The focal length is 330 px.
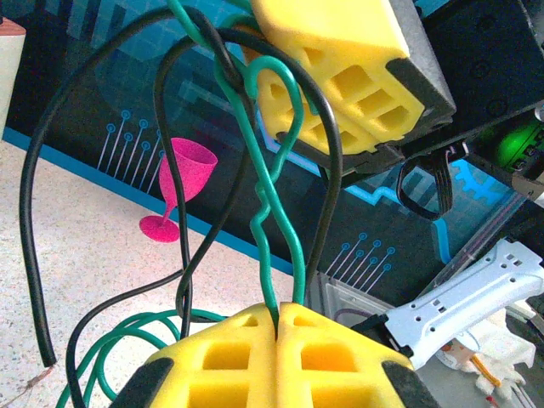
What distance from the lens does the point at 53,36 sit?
57.5 cm

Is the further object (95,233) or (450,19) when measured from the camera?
(95,233)

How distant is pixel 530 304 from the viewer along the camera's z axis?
114.8 cm

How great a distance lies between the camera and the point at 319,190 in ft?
2.194

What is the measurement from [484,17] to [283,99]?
0.082m

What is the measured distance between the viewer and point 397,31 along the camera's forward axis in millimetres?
82

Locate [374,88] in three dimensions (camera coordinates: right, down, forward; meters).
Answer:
(0.029, -0.032, 0.092)

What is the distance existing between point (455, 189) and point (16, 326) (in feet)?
2.374

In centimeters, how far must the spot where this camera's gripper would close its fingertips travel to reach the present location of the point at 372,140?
7.0

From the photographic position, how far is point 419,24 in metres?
0.099

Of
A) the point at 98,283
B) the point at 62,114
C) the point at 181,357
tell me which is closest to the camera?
the point at 181,357

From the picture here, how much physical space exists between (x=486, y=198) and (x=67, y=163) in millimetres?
835

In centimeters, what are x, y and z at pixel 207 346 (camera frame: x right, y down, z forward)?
(-1.4, 3.1, 7.1)

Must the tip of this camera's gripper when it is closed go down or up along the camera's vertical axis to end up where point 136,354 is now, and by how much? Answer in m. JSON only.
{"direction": "down", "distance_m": 0.145}

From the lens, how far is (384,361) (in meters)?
0.063

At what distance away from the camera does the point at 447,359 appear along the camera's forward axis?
0.680 meters

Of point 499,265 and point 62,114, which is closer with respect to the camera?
point 499,265

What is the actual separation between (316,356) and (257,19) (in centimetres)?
7.9

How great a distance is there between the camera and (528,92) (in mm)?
105

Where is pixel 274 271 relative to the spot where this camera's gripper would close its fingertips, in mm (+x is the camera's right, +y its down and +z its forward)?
(5, 103, 577)

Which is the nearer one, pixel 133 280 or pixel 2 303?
pixel 2 303

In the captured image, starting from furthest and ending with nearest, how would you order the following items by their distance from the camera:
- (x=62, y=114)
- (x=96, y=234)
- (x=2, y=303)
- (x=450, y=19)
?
1. (x=62, y=114)
2. (x=96, y=234)
3. (x=2, y=303)
4. (x=450, y=19)

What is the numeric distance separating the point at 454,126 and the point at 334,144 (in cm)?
6.2

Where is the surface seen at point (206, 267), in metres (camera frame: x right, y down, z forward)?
(-0.115, 0.112, 0.579)

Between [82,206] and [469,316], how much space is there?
58.4cm

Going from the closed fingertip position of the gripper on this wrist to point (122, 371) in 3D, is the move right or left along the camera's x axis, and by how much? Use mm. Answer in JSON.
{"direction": "left", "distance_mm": 167}

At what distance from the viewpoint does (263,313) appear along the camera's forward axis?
8.5 centimetres
